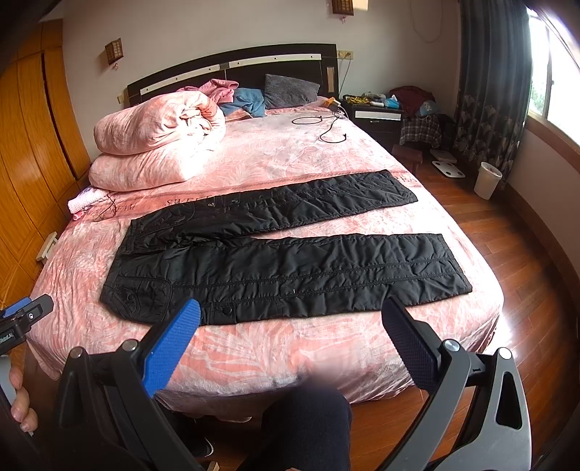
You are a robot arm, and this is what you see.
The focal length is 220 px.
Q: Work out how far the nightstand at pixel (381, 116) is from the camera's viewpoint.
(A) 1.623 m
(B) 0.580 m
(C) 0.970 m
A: A
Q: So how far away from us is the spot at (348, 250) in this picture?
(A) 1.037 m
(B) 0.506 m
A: B
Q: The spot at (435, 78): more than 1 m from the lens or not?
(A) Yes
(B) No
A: A
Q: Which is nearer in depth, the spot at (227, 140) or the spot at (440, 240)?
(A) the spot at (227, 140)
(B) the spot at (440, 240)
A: B
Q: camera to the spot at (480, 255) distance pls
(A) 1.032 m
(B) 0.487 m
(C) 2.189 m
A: B
